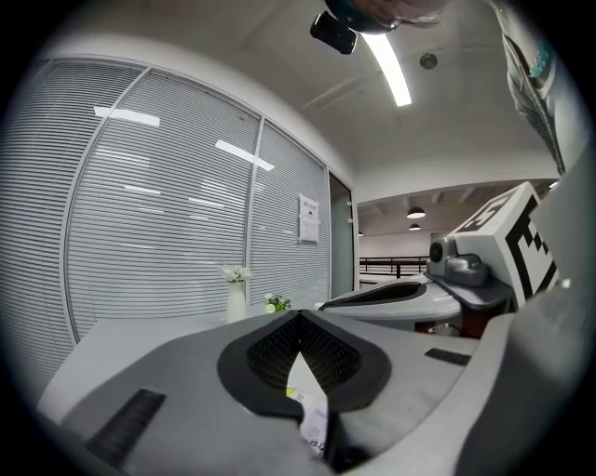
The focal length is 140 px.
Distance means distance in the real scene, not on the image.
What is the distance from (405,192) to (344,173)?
1174mm

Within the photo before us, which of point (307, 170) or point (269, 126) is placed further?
point (307, 170)

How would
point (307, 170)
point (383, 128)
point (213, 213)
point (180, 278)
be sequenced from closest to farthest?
point (180, 278) < point (213, 213) < point (307, 170) < point (383, 128)

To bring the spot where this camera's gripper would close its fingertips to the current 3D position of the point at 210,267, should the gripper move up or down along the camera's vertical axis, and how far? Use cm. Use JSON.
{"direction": "down", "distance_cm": 12.9}

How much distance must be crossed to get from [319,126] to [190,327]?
2.828 m

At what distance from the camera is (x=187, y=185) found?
68.2 cm

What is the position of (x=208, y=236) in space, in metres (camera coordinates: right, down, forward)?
(-0.551, -0.006, 0.770)

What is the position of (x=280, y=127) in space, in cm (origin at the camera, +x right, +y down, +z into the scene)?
(-18.6, -115.5, 124.5)

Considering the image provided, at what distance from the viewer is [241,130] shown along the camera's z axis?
963mm

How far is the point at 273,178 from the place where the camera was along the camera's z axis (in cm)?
119.4

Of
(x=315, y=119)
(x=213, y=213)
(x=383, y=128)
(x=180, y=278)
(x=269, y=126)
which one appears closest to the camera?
(x=180, y=278)

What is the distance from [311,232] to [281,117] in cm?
138.9

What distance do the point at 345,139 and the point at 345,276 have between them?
2853 millimetres

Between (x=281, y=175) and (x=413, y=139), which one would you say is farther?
(x=413, y=139)

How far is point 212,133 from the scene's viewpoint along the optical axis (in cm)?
78.3

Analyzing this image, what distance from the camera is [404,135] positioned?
80.41 inches

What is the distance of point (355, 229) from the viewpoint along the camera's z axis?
2.576 meters

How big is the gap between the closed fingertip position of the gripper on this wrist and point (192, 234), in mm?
861

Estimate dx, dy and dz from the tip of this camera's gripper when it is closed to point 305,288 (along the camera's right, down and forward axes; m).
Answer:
(0.068, 0.475, 1.283)

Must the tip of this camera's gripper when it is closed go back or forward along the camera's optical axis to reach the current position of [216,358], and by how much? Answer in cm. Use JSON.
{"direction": "back", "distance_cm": 7.1}

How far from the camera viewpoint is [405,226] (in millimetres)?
3900

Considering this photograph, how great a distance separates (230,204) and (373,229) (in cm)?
460.4

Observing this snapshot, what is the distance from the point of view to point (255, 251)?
1.015 metres

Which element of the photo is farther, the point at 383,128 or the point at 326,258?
the point at 383,128

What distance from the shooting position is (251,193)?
100.2 cm

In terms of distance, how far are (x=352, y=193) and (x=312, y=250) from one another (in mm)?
1805

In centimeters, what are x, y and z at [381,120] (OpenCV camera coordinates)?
(159.1, -226.2, 198.9)
